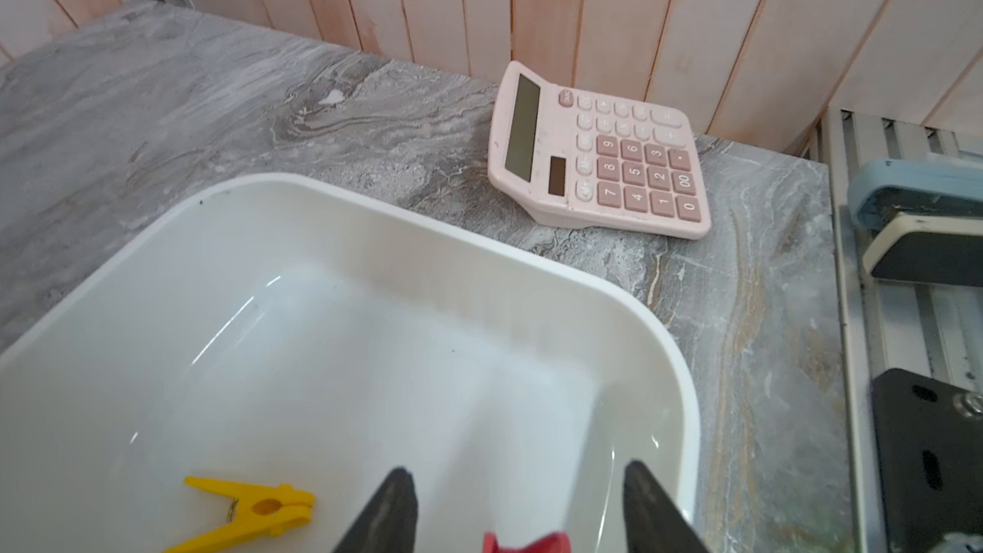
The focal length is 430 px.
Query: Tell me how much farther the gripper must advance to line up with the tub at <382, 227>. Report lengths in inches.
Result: Approximately 5.1in
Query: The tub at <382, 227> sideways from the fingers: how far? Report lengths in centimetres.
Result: 6.8cm to the left
